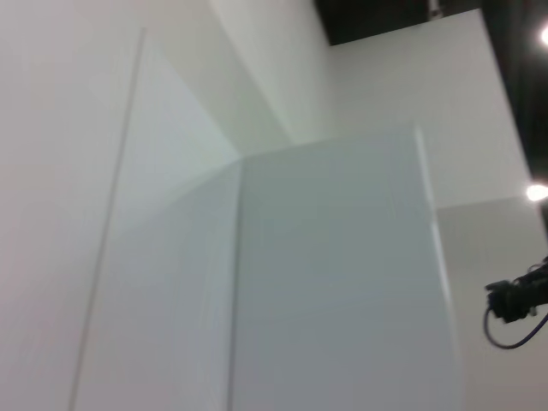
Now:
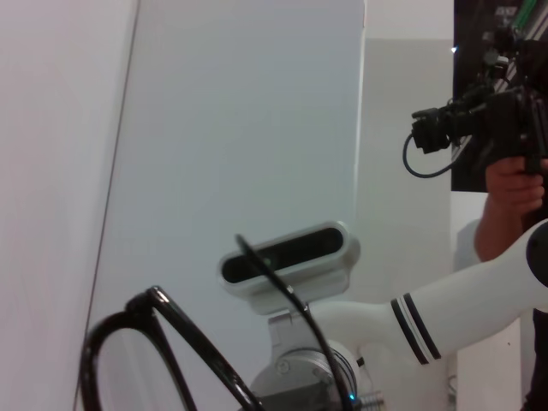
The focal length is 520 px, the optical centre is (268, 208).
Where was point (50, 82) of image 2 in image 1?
[174, 320]
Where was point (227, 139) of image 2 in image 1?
[326, 341]
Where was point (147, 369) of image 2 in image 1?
out of view
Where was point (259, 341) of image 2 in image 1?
out of view
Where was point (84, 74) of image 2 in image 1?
[199, 304]
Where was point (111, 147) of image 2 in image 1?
[226, 362]
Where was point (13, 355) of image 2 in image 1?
out of view
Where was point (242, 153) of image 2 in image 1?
[343, 352]
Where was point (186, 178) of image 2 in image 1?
[294, 383]
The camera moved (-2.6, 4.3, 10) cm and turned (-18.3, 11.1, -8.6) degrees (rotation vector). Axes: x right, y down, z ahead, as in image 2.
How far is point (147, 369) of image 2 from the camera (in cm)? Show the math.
In image 1: out of view, so can't triangulate
Depth: about 78.2 cm
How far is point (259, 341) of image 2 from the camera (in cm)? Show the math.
In image 1: out of view, so can't triangulate
Depth: about 77.6 cm
